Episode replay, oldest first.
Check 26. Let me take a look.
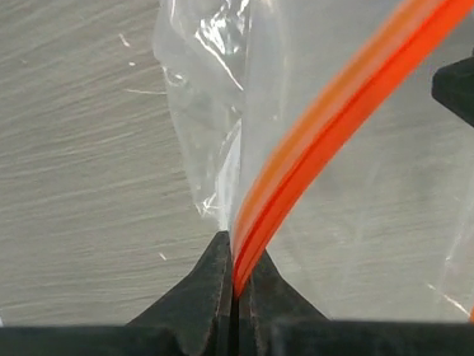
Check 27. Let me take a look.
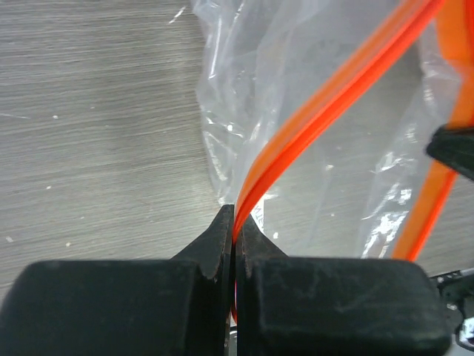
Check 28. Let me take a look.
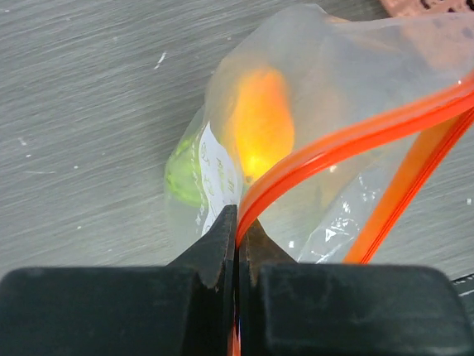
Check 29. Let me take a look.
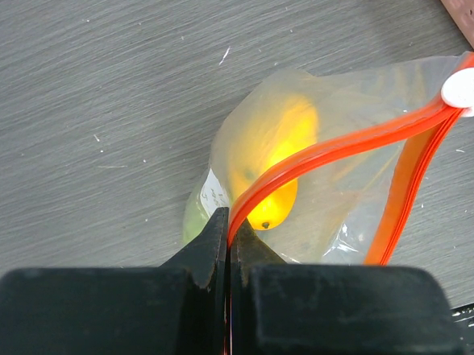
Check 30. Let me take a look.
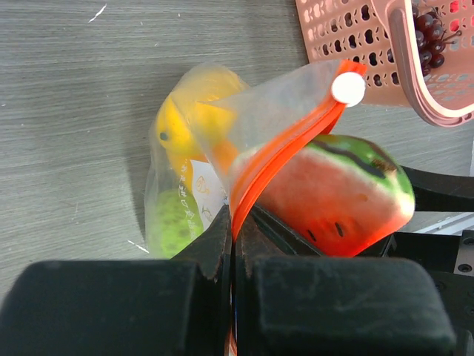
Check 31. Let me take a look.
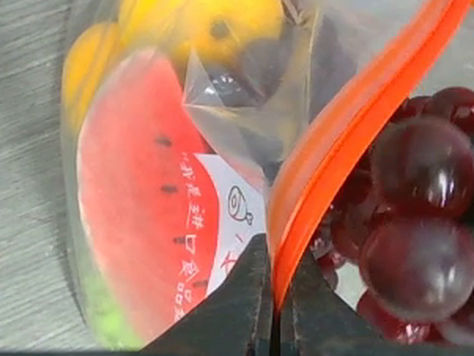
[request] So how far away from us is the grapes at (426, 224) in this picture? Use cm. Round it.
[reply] 11
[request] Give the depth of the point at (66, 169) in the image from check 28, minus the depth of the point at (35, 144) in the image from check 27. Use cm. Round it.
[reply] 10
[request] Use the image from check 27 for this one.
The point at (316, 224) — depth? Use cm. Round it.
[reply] 37
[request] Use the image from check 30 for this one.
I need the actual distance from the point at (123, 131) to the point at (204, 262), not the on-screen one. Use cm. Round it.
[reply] 28
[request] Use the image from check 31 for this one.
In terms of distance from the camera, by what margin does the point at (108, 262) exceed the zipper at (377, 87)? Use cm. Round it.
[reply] 14
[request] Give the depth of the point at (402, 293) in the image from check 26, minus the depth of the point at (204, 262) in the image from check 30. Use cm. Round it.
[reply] 24
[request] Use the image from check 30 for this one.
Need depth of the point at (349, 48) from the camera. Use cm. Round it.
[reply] 32
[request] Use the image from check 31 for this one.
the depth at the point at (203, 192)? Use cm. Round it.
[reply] 22
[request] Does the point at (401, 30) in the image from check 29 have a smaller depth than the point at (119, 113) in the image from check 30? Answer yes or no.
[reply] no
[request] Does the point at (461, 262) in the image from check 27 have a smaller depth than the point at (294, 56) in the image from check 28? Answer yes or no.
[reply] no
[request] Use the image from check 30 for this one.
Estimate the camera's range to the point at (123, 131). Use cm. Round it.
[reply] 32
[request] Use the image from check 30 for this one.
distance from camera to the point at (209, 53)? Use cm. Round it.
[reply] 34
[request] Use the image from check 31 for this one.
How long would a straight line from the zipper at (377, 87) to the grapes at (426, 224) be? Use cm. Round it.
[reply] 3
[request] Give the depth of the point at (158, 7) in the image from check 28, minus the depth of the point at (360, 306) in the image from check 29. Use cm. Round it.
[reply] 33
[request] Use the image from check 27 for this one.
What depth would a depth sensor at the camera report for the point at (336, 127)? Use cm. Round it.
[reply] 35
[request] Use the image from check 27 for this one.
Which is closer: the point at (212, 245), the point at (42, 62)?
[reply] point at (212, 245)
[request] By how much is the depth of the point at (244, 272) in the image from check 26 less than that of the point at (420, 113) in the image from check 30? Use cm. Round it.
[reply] 16
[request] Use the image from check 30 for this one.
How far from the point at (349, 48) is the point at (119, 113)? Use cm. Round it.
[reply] 27
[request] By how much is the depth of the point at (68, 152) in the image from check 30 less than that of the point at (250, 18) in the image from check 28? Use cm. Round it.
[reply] 7
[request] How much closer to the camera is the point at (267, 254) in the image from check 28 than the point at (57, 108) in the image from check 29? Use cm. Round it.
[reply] 30
